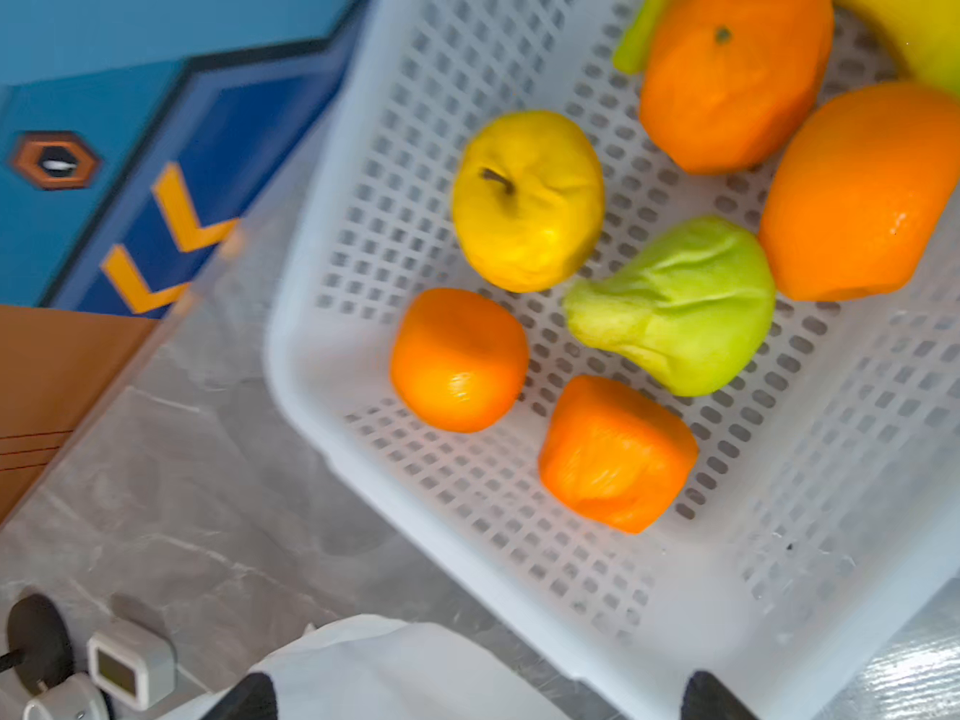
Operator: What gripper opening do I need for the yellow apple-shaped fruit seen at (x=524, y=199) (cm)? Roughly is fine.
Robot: Maybe 7 centimetres.
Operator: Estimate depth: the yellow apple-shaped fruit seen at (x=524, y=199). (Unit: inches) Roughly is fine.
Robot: Depth: 9 inches.
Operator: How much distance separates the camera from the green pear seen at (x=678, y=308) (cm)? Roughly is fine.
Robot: 20 centimetres.
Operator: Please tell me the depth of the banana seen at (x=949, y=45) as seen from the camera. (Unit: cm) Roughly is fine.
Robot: I'd say 18 centimetres.
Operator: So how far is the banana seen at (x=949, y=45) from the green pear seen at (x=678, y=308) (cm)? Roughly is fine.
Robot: Approximately 13 centimetres.
